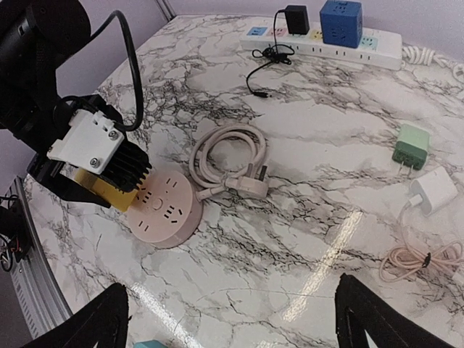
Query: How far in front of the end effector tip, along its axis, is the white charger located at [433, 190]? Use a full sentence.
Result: Depth-wise, along the approach, the white charger located at [433, 190] lies in front of the fingers by 11.0 cm.
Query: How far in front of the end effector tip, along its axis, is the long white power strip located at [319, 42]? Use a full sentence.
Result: Depth-wise, along the approach, the long white power strip located at [319, 42] lies in front of the fingers by 35.9 cm.
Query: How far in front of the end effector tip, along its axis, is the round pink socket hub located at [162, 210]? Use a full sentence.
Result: Depth-wise, along the approach, the round pink socket hub located at [162, 210] lies in front of the fingers by 18.9 cm.
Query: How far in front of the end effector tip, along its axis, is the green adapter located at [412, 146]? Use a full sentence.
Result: Depth-wise, along the approach, the green adapter located at [412, 146] lies in front of the fingers by 15.8 cm.
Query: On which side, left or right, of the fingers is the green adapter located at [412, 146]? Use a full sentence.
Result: Relative to the end effector, the green adapter located at [412, 146] falls on the right.
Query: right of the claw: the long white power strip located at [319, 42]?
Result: yep
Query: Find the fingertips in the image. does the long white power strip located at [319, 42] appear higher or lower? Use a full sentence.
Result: The long white power strip located at [319, 42] is higher in the image.
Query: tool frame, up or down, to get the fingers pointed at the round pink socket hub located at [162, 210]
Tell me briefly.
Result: It's down in the gripper's frame.
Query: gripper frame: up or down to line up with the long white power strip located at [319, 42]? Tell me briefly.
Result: Move up.
